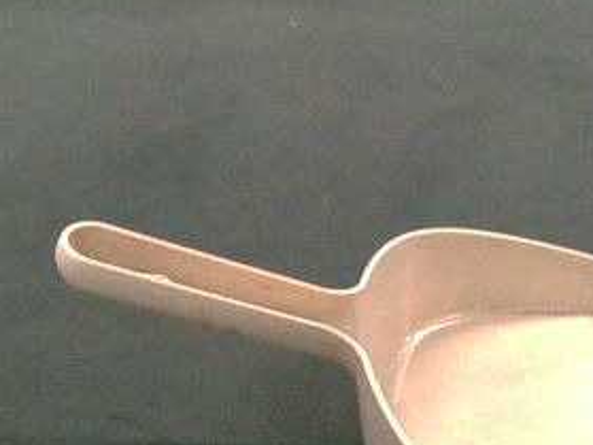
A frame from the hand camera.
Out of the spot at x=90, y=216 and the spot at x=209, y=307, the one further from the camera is the spot at x=90, y=216.
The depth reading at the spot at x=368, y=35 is 36 inches.
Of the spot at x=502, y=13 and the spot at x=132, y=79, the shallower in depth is the spot at x=132, y=79.
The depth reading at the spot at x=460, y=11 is 40 inches.
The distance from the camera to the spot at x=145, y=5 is 40 inches.
